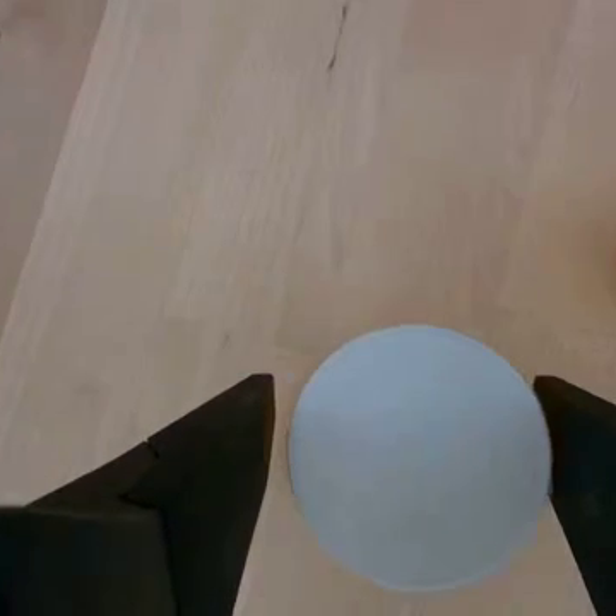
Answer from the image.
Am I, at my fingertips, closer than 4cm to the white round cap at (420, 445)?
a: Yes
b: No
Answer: a
